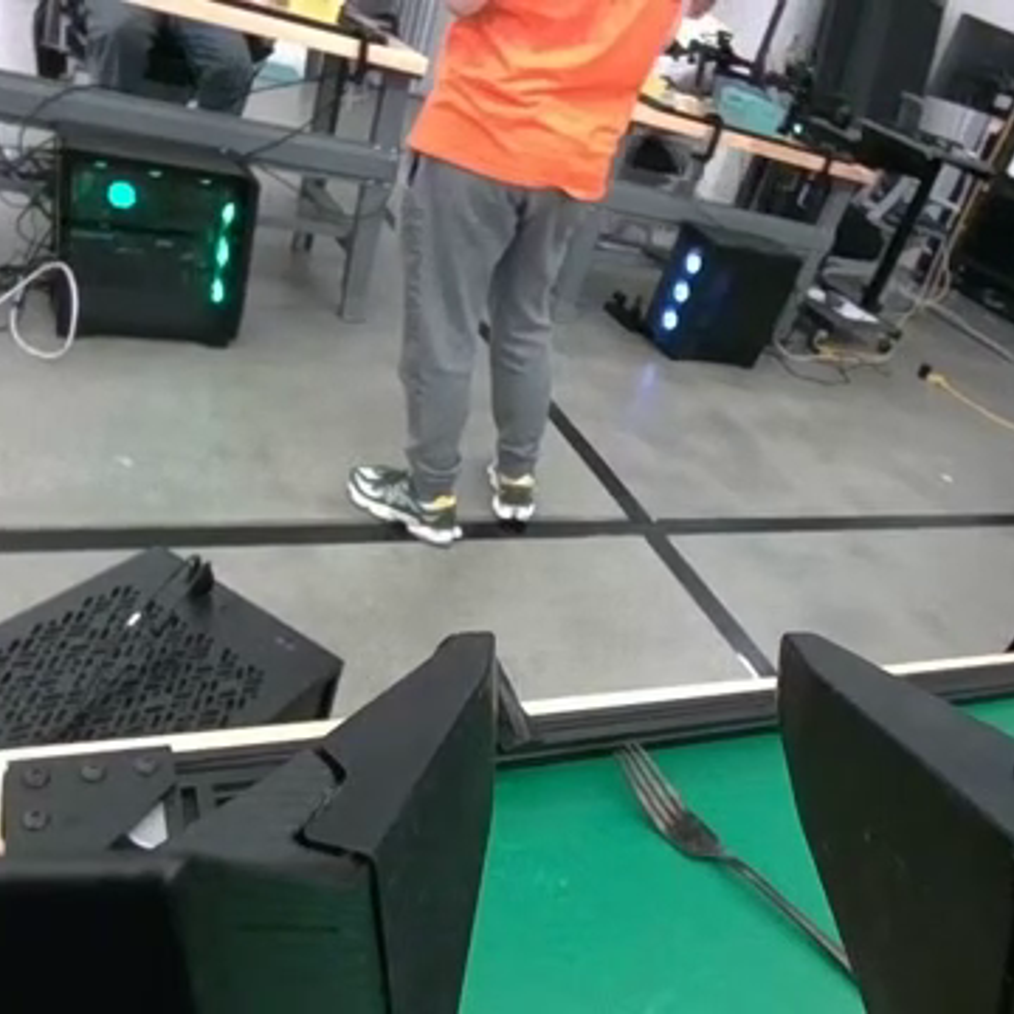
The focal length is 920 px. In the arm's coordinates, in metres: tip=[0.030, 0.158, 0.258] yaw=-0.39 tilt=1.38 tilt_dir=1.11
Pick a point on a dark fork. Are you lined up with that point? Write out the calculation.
Dark fork: at (702, 829)
Spot straight below the gripper: below the image
Offset right in the image ≈ 0.153 m
Offset up in the image ≈ 0.225 m
Image right, in the arm's axes = (cos(yaw), sin(yaw)) = (cos(-0.39), sin(-0.39)) = (0.925, -0.380)
Image up, in the arm's axes = (-sin(yaw), cos(yaw)) = (0.380, 0.925)
Move = offset right × image right + offset up × image up = 0.153 × (0.925, -0.380) + 0.225 × (0.380, 0.925) = (0.227, 0.150) m
New position = tip + move = (0.030, 0.158) + (0.227, 0.150) = (0.257, 0.308) m
Distance to move = √(0.227² + 0.150²) = 0.272 m
Lined up (within 0.02 m)? 0.272 ≥ 0.02, so no
